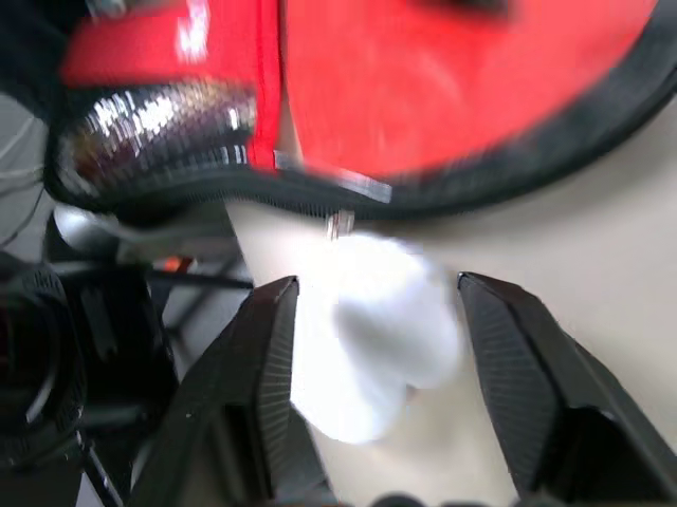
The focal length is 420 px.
Question: Depth-wise, which is further back, the spot at (130, 430) or the spot at (365, 305)?
a: the spot at (130, 430)
b: the spot at (365, 305)
Answer: a

Question: Depth-wise, which is further back, the spot at (514, 320) or the spot at (26, 275)?
a: the spot at (514, 320)
b: the spot at (26, 275)
Answer: b

Question: Depth-wise, which is further back, the spot at (130, 245) or the spot at (52, 435)?
a: the spot at (52, 435)
b: the spot at (130, 245)
Answer: b

